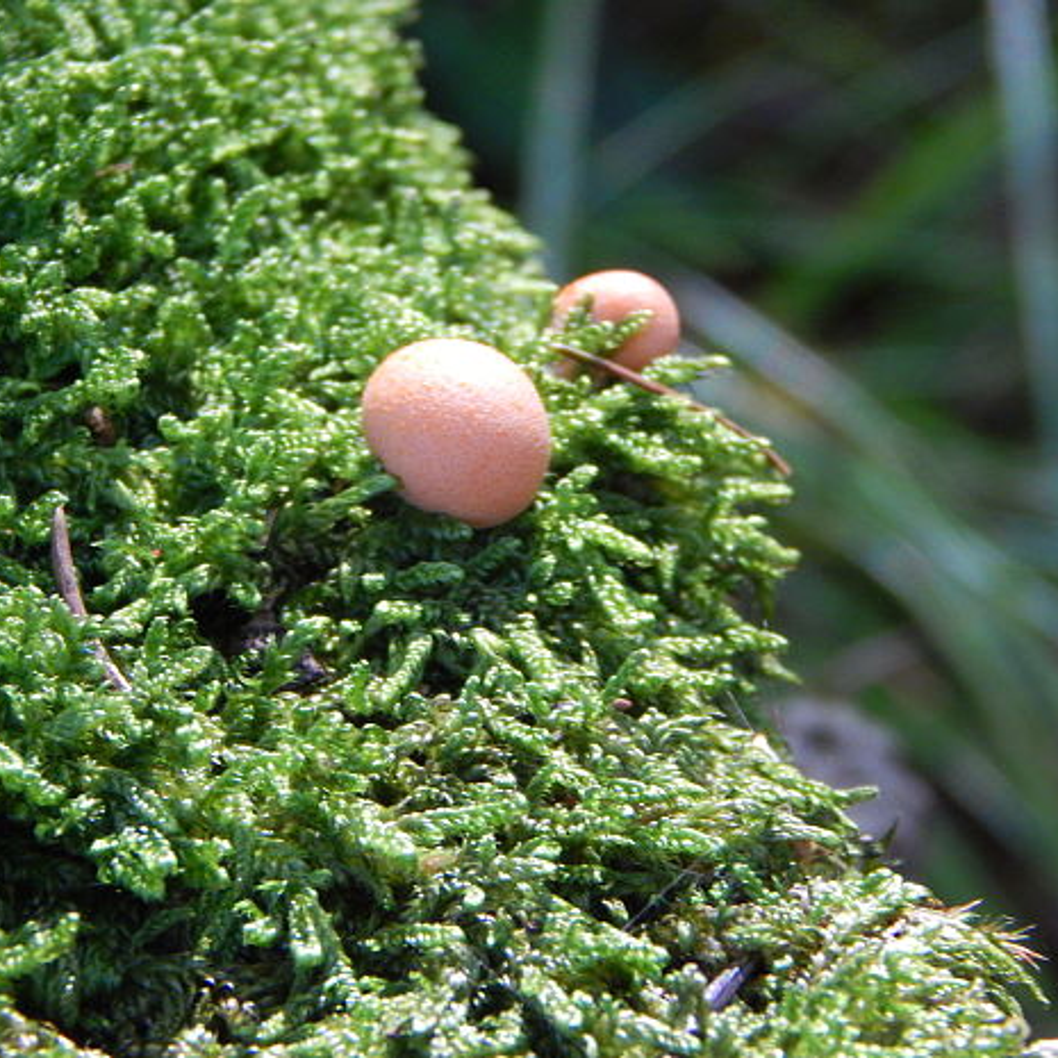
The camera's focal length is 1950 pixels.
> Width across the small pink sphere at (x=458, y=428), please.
0.010 meters.
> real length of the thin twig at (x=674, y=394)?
0.015 meters.
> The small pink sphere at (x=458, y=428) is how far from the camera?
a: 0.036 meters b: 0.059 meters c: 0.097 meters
c
